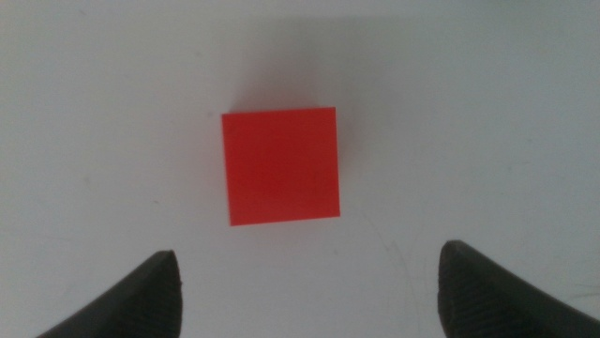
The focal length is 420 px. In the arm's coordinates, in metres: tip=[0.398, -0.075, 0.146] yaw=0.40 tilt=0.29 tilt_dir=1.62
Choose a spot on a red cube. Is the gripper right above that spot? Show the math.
Red cube: at (280, 164)
Where the gripper would land: (297, 220)
Gap right in the picture ≈ -0.006 m
Gap up in the picture ≈ 0.025 m
Picture right, in the arm's axes = (cos(yaw), sin(yaw)) = (cos(0.40), sin(0.40)) = (0.921, 0.389)
Picture up, in the arm's axes = (-sin(yaw), cos(yaw)) = (-0.389, 0.921)
Move = gap right × picture right + gap up × picture up = -0.006 × (0.921, 0.389) + 0.025 × (-0.389, 0.921) = (-0.015, 0.021) m
Target = tip + move = (0.398, -0.075) + (-0.015, 0.021) = (0.383, -0.054) m
Distance to move = √((-0.015)² + 0.021²) = 0.026 m
Lined up (within 0.02 m)? 0.026 ≥ 0.02, so no
